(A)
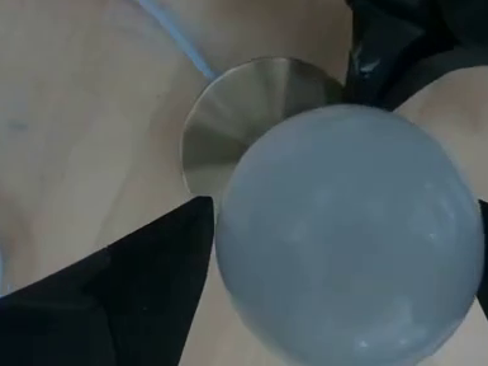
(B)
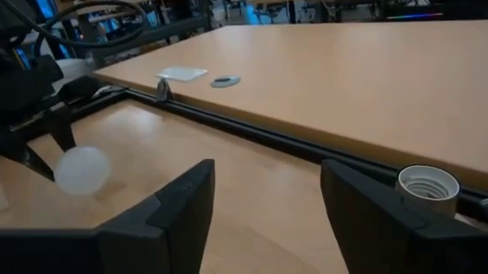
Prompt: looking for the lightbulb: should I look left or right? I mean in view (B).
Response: Left.

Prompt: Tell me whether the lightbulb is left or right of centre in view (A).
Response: Right.

